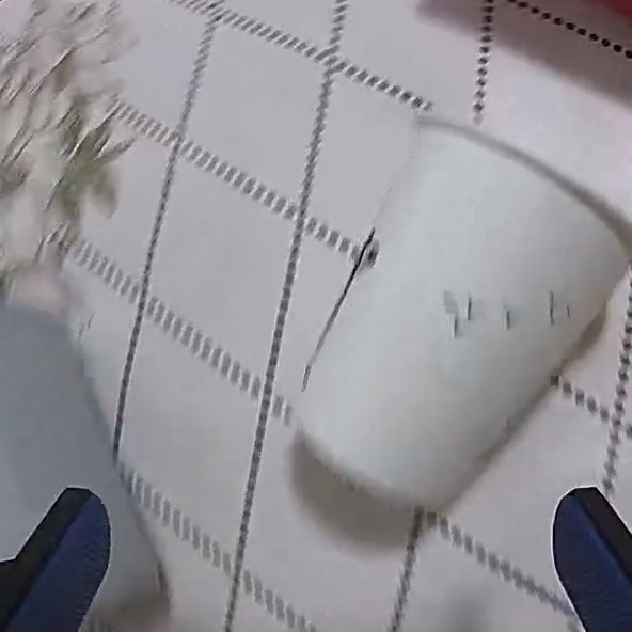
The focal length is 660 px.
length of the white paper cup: 91 mm
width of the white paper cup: 60 mm
